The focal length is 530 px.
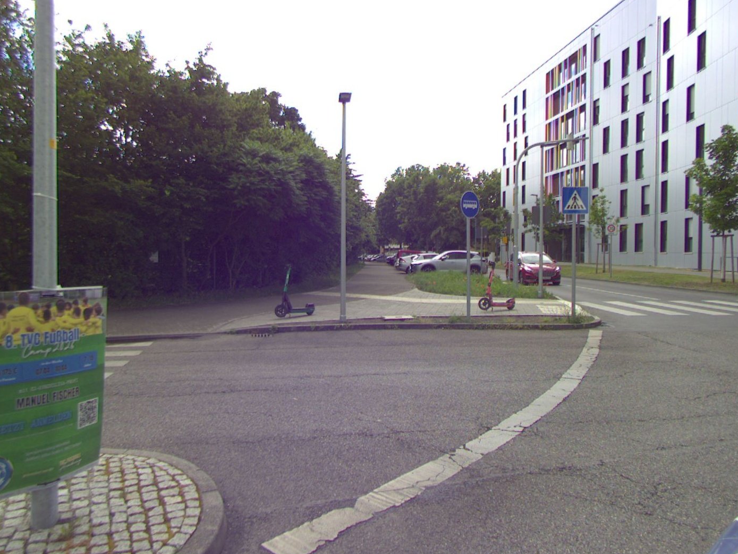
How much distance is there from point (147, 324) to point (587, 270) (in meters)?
31.2

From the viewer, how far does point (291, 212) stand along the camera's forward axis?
2064 centimetres

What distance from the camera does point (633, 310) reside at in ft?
45.7

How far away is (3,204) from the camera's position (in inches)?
519

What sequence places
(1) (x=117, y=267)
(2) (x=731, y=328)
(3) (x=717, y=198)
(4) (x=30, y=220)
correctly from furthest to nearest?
(3) (x=717, y=198), (1) (x=117, y=267), (4) (x=30, y=220), (2) (x=731, y=328)

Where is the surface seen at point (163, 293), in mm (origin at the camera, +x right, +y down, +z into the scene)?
(-7056, 536, 17589)

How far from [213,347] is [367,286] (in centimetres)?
1174

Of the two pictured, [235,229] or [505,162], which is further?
[505,162]

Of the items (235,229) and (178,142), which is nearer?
(178,142)

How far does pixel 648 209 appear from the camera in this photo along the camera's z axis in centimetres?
4276

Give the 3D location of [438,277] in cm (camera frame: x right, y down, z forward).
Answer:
(318, 1, 2480)

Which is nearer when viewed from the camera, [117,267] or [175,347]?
[175,347]

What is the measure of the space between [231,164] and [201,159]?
0.96 metres

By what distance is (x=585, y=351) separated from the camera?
27.9 feet

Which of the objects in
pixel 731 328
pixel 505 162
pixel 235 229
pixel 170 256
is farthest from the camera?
pixel 505 162

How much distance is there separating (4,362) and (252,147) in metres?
10.3

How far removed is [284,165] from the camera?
16.5 m

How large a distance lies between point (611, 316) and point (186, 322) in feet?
32.4

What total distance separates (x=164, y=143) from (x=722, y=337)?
14623mm

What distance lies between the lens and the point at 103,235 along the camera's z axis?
50.8ft

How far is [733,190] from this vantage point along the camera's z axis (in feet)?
73.2

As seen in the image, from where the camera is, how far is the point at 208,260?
18.5 meters

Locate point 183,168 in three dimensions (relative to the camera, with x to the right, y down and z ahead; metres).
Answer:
(-6.10, -3.40, 16.77)
